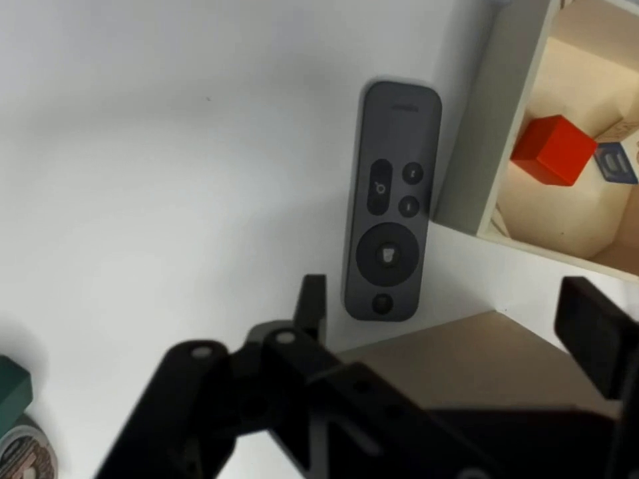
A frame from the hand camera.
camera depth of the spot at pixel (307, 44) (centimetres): 27
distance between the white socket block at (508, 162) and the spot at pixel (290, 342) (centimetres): Not found
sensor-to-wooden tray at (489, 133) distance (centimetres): 25
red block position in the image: (552, 150)
